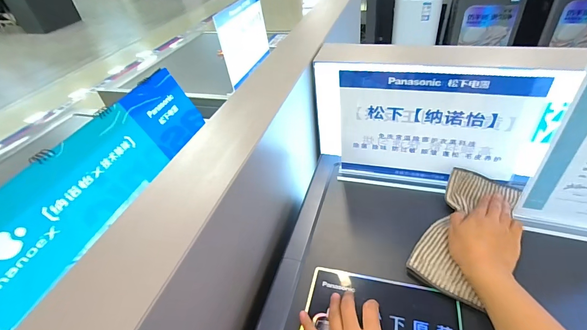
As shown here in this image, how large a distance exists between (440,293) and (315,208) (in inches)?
9.25

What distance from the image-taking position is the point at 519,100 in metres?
0.419

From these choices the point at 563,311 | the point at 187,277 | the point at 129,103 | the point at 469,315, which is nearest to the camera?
the point at 187,277

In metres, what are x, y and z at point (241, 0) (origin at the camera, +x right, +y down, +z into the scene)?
(-0.163, -0.520, 0.969)

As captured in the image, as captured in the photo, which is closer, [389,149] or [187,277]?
[187,277]

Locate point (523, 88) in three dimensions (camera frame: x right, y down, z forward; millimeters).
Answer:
(317, -106, 408)

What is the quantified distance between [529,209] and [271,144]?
416mm

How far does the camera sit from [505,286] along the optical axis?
34.9cm

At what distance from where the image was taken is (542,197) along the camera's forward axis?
44.6 cm

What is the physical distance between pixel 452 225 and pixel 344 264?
17.3 cm

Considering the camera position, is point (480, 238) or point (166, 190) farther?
point (480, 238)

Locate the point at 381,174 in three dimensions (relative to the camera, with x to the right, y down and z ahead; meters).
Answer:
(0.170, 0.018, 0.591)

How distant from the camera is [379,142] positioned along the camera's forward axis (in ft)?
1.785

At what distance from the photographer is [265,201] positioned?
0.504 m

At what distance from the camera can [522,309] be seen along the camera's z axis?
323 millimetres

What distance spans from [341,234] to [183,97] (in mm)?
497

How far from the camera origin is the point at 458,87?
1.420 ft

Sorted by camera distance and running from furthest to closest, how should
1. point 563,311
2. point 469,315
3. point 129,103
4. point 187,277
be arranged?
point 129,103 → point 563,311 → point 469,315 → point 187,277

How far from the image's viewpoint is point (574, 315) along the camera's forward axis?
46.2 centimetres

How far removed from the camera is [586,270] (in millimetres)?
476

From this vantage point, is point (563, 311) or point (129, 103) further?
point (129, 103)

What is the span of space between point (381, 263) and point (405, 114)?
23.6cm

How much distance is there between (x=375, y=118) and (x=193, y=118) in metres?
0.468
